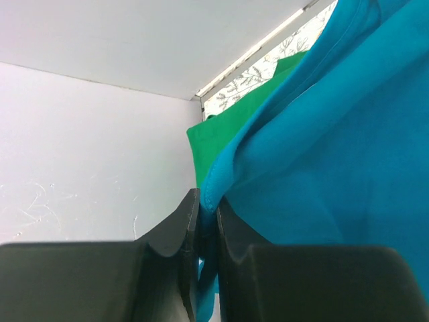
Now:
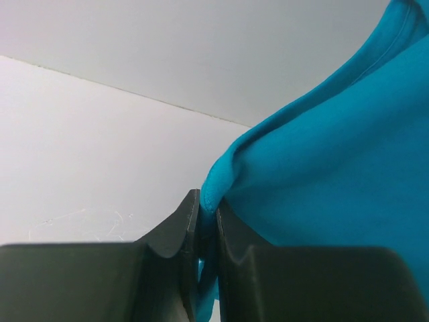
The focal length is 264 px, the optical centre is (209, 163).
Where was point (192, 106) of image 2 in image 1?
[100, 79]
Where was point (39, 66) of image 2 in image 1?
out of view
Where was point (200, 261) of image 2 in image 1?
moved
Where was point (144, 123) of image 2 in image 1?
[53, 99]
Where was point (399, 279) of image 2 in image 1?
on the gripper
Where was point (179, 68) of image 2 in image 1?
[79, 43]
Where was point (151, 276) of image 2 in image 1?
on the gripper
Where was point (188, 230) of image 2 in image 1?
on the gripper
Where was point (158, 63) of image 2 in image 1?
[56, 39]
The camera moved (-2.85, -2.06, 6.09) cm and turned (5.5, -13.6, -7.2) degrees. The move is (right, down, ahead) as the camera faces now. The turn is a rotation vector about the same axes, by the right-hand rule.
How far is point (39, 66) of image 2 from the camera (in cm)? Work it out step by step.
In image 1: out of view, so can't triangulate
Depth ~ 33.1 cm
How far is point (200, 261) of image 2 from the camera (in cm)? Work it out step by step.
In image 1: it moved, so can't triangulate
Depth ~ 11.3 cm
